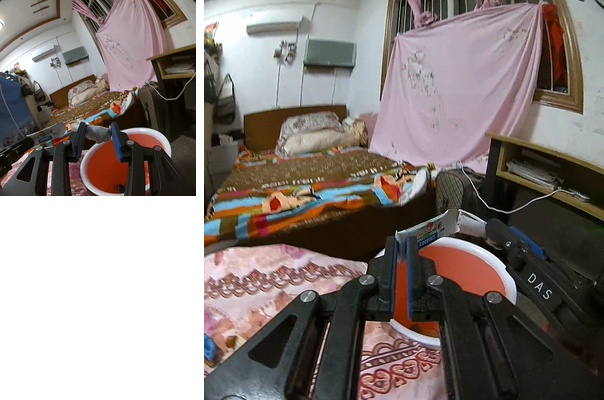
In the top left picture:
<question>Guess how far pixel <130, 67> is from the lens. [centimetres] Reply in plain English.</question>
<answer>From the lens, pixel <130, 67> is about 117.5 centimetres away.</answer>
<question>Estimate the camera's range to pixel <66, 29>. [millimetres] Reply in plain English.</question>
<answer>In camera coordinates, pixel <66, 29> has a depth of 2389 millimetres.</answer>
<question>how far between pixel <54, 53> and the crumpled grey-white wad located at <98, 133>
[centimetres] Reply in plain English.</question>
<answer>From pixel <54, 53> to the crumpled grey-white wad located at <98, 133> it is 296.2 centimetres.</answer>
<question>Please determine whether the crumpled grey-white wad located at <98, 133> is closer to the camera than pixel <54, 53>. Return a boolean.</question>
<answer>True</answer>
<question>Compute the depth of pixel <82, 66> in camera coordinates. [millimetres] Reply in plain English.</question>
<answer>The distance from the camera to pixel <82, 66> is 2613 millimetres.</answer>
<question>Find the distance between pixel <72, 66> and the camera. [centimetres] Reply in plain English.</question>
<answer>Along the camera's viewing axis, pixel <72, 66> is 254.2 centimetres out.</answer>
